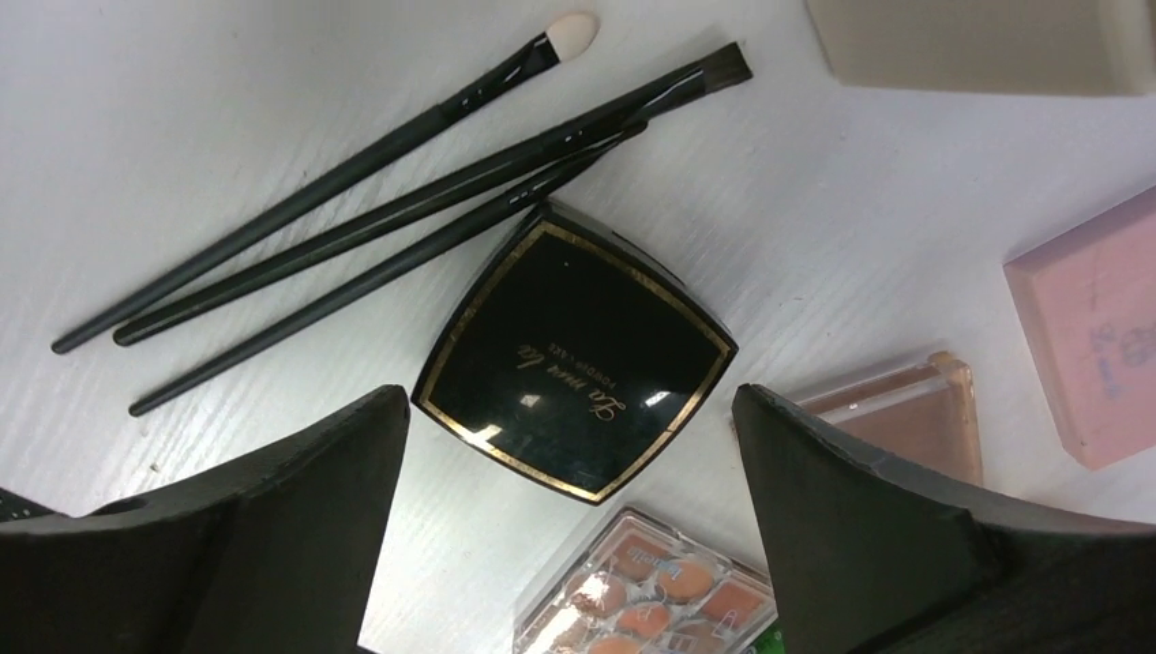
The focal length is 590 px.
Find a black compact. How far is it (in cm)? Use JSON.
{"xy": [584, 354], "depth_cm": 14.7}
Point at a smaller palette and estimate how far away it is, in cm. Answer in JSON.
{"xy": [652, 596], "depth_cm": 19.6}
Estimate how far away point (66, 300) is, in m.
0.16
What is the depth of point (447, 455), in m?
0.18
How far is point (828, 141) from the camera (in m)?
0.15
